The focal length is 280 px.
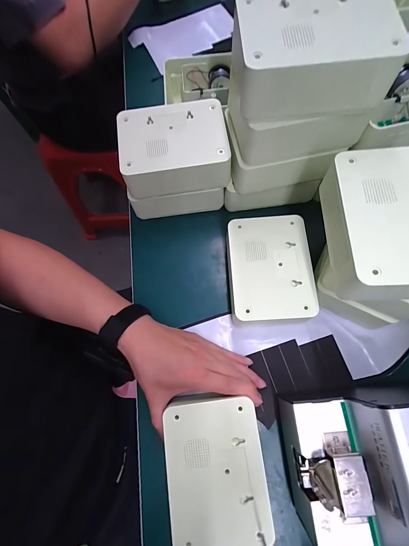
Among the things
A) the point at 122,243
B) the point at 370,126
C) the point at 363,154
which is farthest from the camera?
the point at 122,243

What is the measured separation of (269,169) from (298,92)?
0.097 m

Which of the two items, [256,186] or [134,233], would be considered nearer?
[256,186]

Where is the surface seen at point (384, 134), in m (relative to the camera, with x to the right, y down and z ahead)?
(0.207, -0.159, 0.316)

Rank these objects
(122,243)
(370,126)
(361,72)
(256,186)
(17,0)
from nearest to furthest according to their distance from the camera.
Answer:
(361,72) < (370,126) < (256,186) < (17,0) < (122,243)

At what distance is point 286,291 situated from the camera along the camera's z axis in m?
0.342

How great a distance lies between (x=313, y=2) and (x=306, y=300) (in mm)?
292

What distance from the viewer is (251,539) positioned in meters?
0.271

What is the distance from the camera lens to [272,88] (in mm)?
245

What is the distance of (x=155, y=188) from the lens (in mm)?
368

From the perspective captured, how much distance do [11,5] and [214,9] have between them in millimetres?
389

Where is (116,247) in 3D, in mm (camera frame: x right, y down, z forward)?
(-398, -113, 1239)

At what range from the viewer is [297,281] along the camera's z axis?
0.346 meters

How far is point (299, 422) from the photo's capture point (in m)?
0.279

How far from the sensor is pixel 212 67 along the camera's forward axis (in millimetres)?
416

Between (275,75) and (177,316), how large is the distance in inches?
11.66

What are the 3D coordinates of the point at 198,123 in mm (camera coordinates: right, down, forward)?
(-7, -195, 361)

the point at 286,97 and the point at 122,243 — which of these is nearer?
the point at 286,97

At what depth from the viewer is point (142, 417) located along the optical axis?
33.2 cm

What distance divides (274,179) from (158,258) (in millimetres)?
199

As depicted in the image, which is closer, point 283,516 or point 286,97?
point 286,97

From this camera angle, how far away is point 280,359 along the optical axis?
367mm

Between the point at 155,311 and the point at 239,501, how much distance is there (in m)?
0.236
